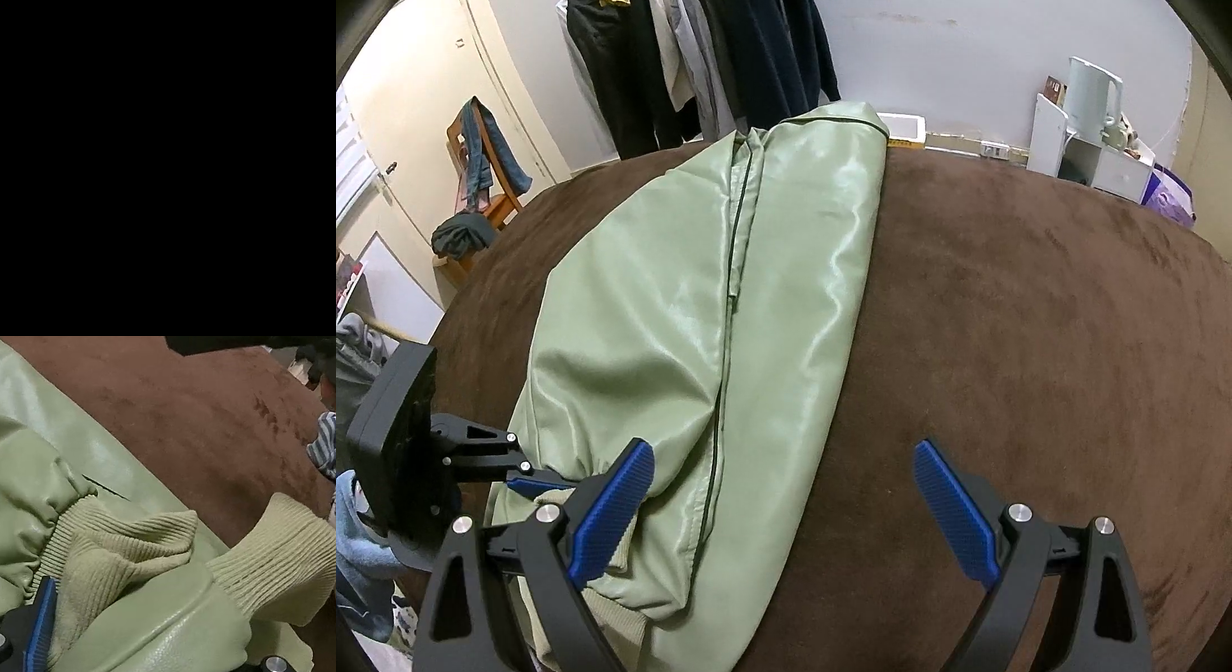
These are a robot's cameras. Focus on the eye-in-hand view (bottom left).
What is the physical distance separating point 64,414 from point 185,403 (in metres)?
0.196

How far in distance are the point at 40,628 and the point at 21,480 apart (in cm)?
7.5

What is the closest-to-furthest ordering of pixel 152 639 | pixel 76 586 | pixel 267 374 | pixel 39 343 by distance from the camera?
pixel 152 639 → pixel 76 586 → pixel 39 343 → pixel 267 374

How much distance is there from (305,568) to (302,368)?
2.165 meters

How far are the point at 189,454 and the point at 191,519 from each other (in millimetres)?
181

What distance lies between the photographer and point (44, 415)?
0.591 ft

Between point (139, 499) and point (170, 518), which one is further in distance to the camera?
point (139, 499)

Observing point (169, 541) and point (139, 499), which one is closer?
point (169, 541)

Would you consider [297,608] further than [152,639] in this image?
Yes

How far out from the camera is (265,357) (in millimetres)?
713

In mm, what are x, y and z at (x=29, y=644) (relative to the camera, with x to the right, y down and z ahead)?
(-38, 42, 72)

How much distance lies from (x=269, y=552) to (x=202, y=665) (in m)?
0.050

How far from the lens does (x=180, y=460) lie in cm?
28.4

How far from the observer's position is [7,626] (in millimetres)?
77

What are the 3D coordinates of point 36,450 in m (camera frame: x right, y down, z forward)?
(-0.066, -0.028, 0.137)

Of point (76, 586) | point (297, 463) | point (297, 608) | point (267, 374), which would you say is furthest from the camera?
point (267, 374)

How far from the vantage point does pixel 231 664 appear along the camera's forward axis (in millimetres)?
74

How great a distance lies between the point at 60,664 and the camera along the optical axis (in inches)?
2.91

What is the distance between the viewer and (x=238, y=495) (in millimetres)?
301

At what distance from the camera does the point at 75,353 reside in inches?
11.96

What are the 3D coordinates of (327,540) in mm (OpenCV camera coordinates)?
(68, 14, 110)

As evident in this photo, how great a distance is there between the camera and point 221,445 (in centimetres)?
33.7

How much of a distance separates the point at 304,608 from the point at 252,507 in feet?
0.612
